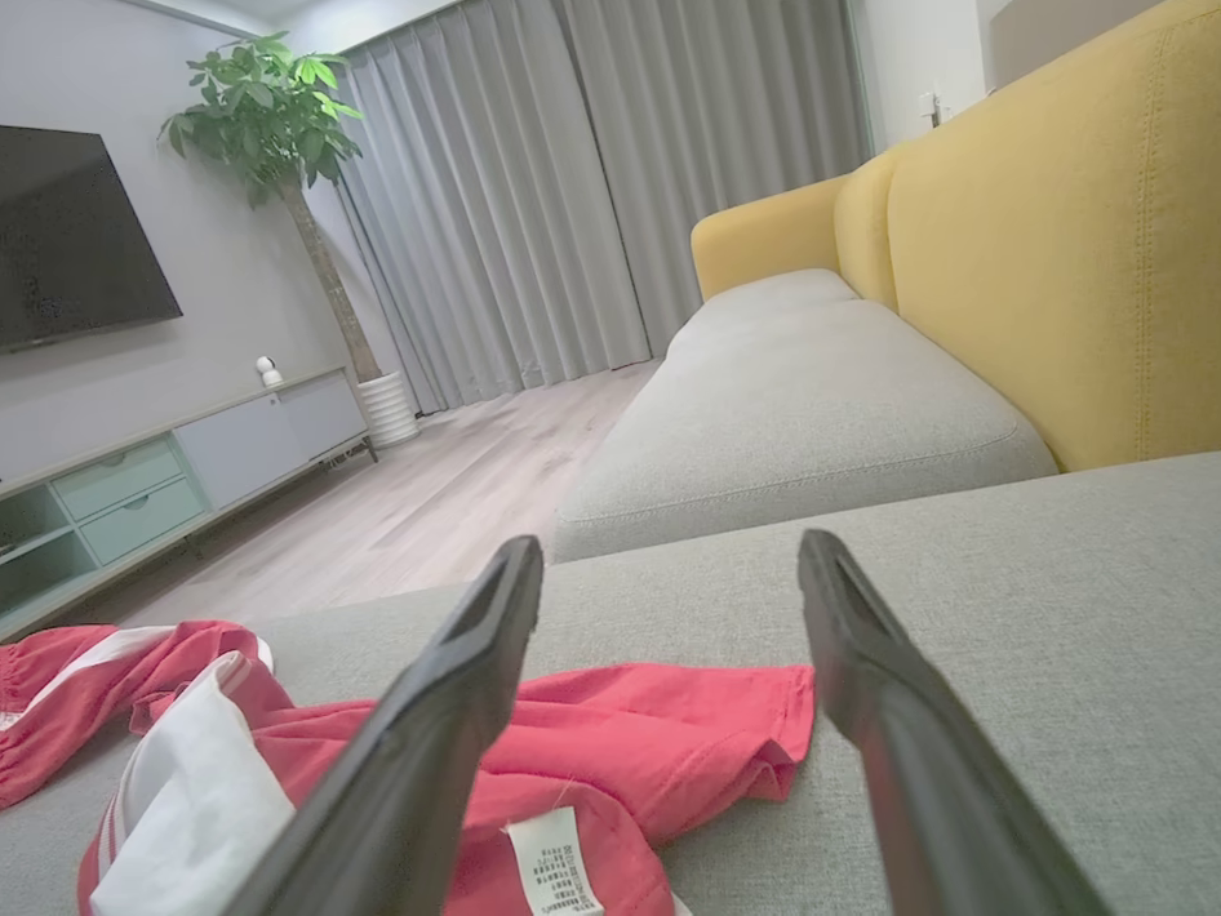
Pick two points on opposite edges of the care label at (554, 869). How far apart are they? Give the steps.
Actual span ≈ 2.1 cm
Endpoints: (521, 879), (582, 861)
Apparent span = √((582 - 521)² + (879 - 861)²) = 64 px
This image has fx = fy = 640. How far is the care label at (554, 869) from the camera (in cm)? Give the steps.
Depth = focal length × actual span / apparent span = 640 × 2.1 / 64 = 21.0 cm
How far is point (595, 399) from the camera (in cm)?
324.0
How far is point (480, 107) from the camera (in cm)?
355.2
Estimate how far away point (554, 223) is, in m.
3.735
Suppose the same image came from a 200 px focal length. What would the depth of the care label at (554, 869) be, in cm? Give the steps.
Depth = focal length × actual span / apparent span = 200 × 2.1 / 64 = 6.6 cm
